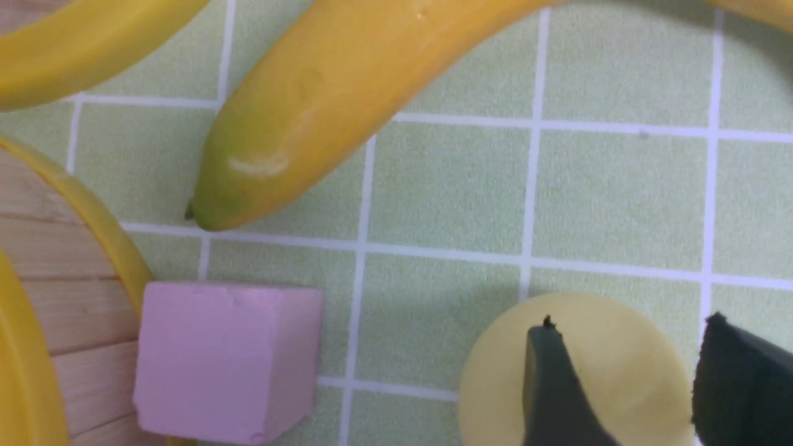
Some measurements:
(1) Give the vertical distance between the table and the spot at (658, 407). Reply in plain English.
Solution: Relative to the table, the height of the spot at (658, 407) is 1.5 inches.
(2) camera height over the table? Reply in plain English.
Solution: The camera is 6.3 inches above the table.
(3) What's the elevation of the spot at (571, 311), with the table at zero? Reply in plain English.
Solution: Relative to the table, the height of the spot at (571, 311) is 1.2 inches.
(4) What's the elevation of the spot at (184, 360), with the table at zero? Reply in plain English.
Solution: The spot at (184, 360) is 1.3 inches above the table.
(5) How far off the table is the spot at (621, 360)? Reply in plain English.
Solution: Measured up from the table, the spot at (621, 360) is at 1.4 inches.
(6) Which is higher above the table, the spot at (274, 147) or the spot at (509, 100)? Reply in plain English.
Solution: The one that's higher is the spot at (274, 147).
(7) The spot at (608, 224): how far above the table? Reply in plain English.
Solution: Measured up from the table, the spot at (608, 224) is at 0.0 inches.
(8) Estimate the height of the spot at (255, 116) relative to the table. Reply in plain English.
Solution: Relative to the table, the height of the spot at (255, 116) is 1.1 inches.
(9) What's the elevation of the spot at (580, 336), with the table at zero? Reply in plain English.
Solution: Relative to the table, the height of the spot at (580, 336) is 1.3 inches.
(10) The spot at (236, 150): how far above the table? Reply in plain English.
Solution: The spot at (236, 150) is 1.0 inches above the table.
